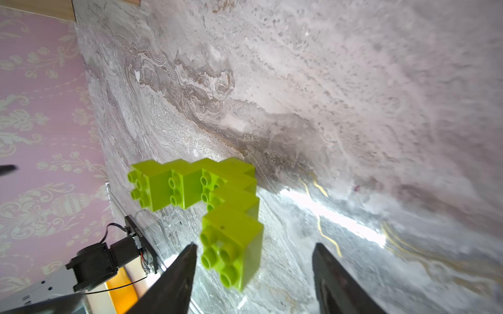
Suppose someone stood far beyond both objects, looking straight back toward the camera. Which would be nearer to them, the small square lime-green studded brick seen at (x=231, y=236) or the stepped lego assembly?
the stepped lego assembly
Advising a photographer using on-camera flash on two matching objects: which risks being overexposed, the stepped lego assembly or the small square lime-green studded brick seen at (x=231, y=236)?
the small square lime-green studded brick
